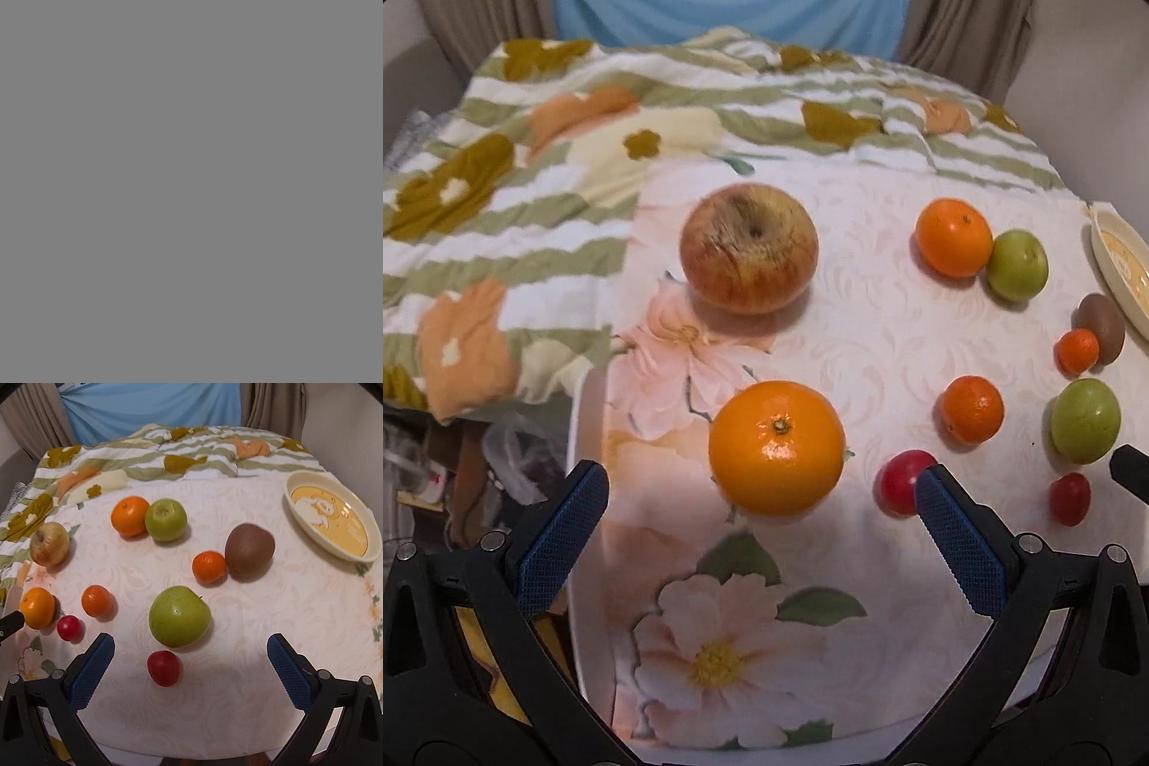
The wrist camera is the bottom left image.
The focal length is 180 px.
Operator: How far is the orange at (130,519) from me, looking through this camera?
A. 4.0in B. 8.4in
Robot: B. 8.4in
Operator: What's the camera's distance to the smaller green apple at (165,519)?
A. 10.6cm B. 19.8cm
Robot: B. 19.8cm
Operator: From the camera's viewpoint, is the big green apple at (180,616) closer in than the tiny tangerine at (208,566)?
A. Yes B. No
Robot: A. Yes
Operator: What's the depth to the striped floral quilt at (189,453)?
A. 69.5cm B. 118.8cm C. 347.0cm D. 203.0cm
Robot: A. 69.5cm
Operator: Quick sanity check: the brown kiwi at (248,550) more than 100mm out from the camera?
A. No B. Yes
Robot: B. Yes
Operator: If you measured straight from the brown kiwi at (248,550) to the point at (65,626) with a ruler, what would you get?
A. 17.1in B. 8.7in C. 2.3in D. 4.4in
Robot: B. 8.7in
